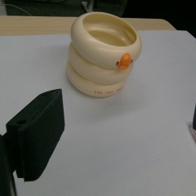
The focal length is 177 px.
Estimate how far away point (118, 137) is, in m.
0.26
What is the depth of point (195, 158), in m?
0.27
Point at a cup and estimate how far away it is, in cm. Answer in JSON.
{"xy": [103, 57], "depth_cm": 22.2}
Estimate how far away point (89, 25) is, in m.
0.27
